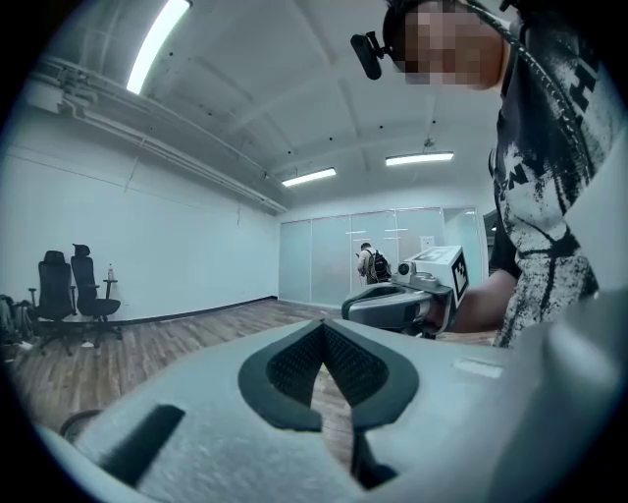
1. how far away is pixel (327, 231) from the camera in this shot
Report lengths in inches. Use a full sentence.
The distance from the camera to pixel (327, 231) is 154.2 inches.
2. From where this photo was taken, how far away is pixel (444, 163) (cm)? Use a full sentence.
The z-distance from the camera to pixel (444, 163) is 274.6 centimetres.
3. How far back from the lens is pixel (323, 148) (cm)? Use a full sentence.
Pixel (323, 148) lies at roughly 291.2 centimetres from the camera.
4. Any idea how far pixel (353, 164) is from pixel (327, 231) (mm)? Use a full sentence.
The vector from pixel (353, 164) to pixel (327, 231) has a length of 1879 millimetres.
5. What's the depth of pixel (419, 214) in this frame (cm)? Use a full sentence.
The distance from the camera to pixel (419, 214) is 303.2 centimetres.
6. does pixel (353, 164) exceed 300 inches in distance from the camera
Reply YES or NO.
NO
